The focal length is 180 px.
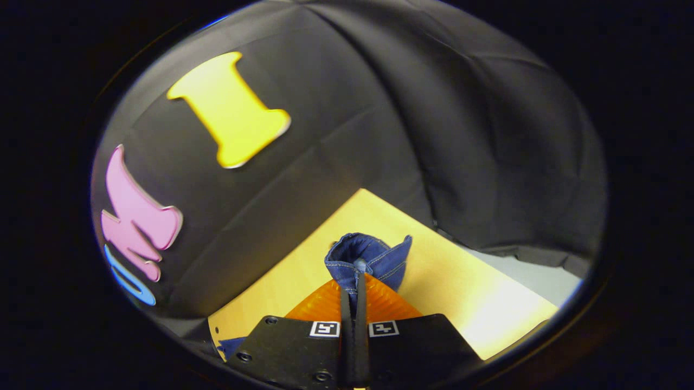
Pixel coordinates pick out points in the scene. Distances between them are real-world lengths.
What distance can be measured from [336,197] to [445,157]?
0.380 meters

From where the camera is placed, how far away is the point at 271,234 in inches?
16.27

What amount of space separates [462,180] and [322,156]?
1.533 feet

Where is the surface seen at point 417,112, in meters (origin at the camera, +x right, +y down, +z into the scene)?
(0.204, -0.289, 0.424)

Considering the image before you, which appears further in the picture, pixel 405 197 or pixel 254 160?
pixel 405 197

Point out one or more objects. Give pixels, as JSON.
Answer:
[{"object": "desk", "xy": [476, 303]}]

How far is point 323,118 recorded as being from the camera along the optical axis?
0.366m

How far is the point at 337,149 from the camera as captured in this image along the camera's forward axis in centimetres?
42.1

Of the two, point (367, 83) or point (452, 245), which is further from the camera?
point (367, 83)

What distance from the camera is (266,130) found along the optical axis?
30.5 cm

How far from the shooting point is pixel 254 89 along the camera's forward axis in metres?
0.246

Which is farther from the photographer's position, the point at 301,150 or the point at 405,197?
the point at 405,197

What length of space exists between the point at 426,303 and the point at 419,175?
524mm

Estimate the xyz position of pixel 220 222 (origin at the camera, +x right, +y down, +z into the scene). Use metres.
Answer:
(-0.297, 0.063, 0.321)

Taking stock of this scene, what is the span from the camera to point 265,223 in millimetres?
392

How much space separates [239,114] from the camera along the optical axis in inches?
10.04

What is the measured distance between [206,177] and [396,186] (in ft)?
1.810

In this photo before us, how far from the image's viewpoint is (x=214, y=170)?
0.276m
